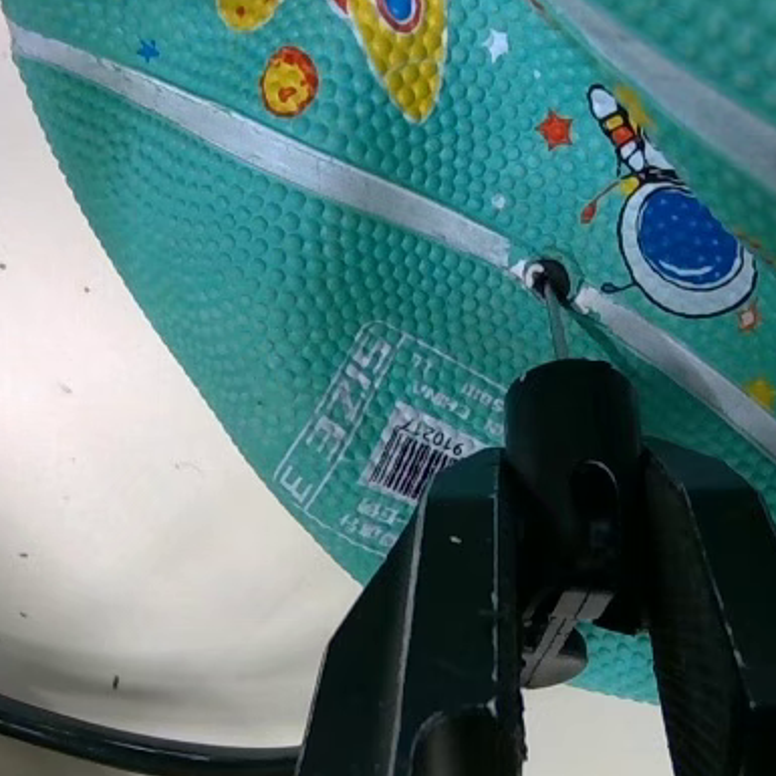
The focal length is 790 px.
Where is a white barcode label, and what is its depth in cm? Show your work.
Position in the image: (418, 446)
Edges: (404, 497), (440, 423)
Apparent size = sqrt((440 - 404)**2 + (497 - 423)**2) = 82 px
True size ~ 1.4 cm
Depth = focal length * true size / apparent size = 790 * 1.4 / 82 = 13.5 cm
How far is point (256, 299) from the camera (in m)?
0.121
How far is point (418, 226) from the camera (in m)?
0.116
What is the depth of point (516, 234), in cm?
11.5
